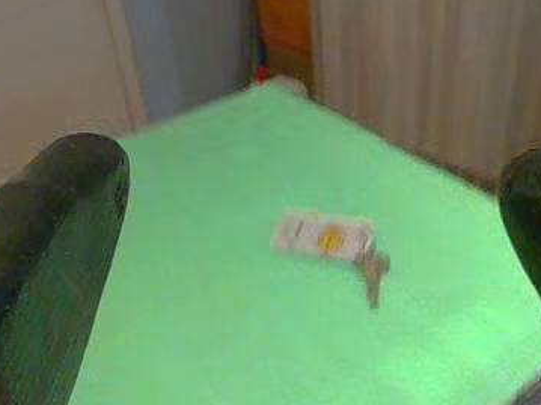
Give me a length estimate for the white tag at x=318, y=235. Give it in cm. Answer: 8.2 cm
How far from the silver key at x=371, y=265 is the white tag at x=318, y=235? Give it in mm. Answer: 54 mm
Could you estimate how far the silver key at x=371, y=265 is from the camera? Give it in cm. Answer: 47.4 cm
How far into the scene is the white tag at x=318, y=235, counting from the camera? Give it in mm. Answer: 508 mm
